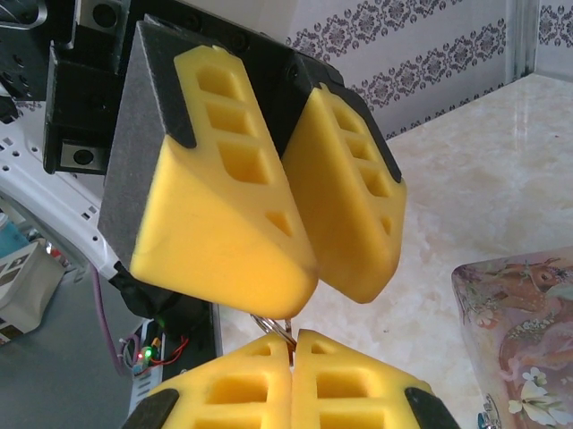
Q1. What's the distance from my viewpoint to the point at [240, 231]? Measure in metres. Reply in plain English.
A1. 0.066 meters from the camera.

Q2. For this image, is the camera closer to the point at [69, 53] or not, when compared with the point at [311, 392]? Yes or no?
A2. No.

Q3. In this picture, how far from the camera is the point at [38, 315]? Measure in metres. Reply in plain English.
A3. It's 0.642 meters away.

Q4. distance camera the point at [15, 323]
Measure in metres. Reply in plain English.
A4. About 0.617 meters from the camera.

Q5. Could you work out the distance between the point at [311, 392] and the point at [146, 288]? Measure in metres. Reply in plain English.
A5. It's about 0.383 meters.

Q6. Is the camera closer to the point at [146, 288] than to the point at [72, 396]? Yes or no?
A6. Yes.

